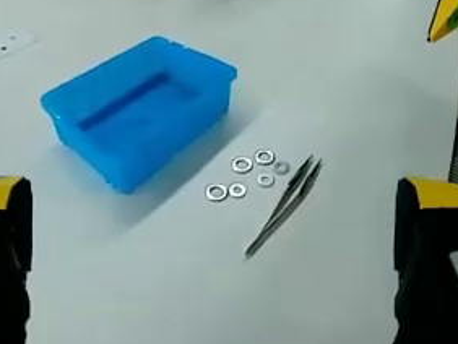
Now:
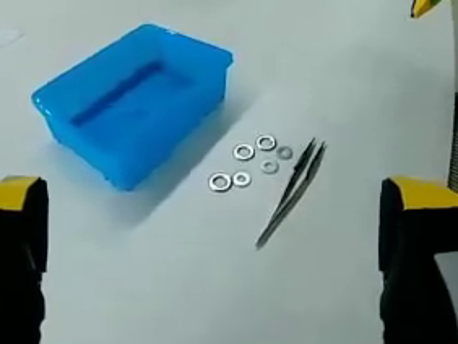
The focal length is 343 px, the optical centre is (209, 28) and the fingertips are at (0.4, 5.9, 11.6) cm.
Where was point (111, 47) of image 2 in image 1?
[120, 57]
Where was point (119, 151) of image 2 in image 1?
[121, 156]
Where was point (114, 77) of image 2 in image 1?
[122, 85]
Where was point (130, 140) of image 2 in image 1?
[133, 146]
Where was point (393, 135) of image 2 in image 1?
[393, 155]
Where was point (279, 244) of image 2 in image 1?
[271, 255]
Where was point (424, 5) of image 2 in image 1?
[441, 29]
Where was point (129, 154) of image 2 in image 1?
[130, 160]
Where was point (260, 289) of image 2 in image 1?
[248, 297]
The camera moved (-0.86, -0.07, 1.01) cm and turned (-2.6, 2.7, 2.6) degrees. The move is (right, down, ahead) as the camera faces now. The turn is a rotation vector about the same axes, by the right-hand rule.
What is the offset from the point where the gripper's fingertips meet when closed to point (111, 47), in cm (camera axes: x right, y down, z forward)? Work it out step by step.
In image 1: (120, 57)
Lens distortion: small
With the camera's turn undone = (120, 57) rotated by (2.6, -2.7, -2.6) degrees = (104, 46)
Disparity in x = 104 - 111 = -7 px, too small to triangulate
Estimated depth ≈ 35.0 cm
Right of the camera ≈ -10.4 cm
Down from the camera ≈ 2.0 cm
Offset = (right, down, depth) - fingertips = (-10.4, 2.0, 35.0) - (0.4, 5.9, 11.6) = (-10.8, -3.9, 23.4) cm
Would closing now pinch that exact spot? no
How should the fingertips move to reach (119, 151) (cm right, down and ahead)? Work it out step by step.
In image 1: (121, 156)
Lens distortion: too large to triangulate
Estimated depth ≈ 23.0 cm
Right of the camera ≈ -6.5 cm
Down from the camera ≈ 8.9 cm
Offset = (right, down, depth) - fingertips = (-6.5, 8.9, 23.0) - (0.4, 5.9, 11.6) = (-6.9, 3.0, 11.4) cm
Would closing now pinch that exact spot? no
